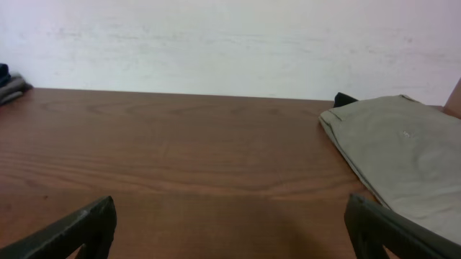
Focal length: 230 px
Q: How far past the fingertips, in the pointing direction, is the grey garment at (x=396, y=137)? Reply in plain English.
A: Still 282 millimetres.
Q: Measure the sideways offset of the grey garment at (x=396, y=137) from the jaws. Reply in plain English.
A: Best guess: 283 millimetres right.
